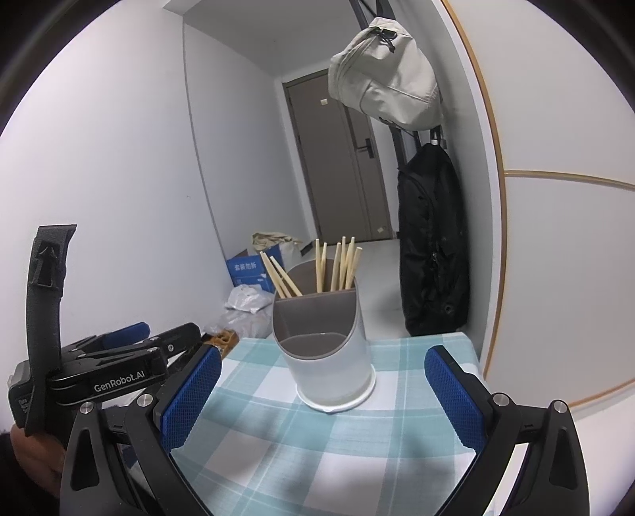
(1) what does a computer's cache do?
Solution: it keeps recently or often used data close at hand so it can be fetched faster.
(2) I'm wondering how far the point at (293,124) is from the point at (233,430). Measure in centimetres. Answer in JSON.
Solution: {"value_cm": 277.1}
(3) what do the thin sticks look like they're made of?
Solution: wood or bamboo
(4) Work out which of the point at (499,335) and the white utensil holder at (329,353) is closer to the camera. Answer in JSON.
Solution: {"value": "white utensil holder at (329,353)"}
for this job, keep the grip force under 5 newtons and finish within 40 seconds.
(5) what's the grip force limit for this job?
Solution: under 5 newtons
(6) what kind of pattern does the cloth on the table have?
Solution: it has a teal and white checked pattern.
(7) How distant is the white utensil holder at (329,353) from the teal checked tablecloth at (301,448)? Measure in centimetres. Answer in JSON.
Solution: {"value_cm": 13.0}
(8) depth from camera for the teal checked tablecloth at (301,448)
Measure in centimetres. Answer in JSON.
Solution: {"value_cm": 23.9}
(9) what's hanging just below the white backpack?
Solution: a black bag
